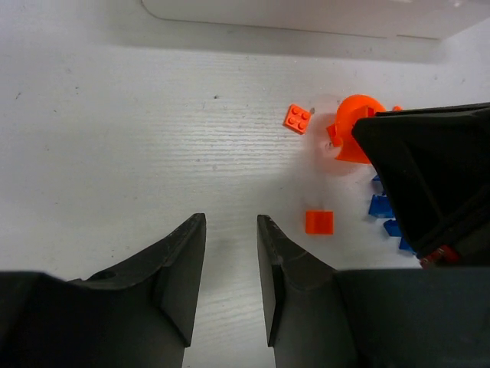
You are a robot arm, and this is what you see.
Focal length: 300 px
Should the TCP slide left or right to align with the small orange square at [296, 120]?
right
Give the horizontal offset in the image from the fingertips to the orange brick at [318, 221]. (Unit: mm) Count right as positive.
+54
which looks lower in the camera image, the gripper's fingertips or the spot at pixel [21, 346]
the spot at pixel [21, 346]
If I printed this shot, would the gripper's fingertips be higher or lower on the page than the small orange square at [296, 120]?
lower
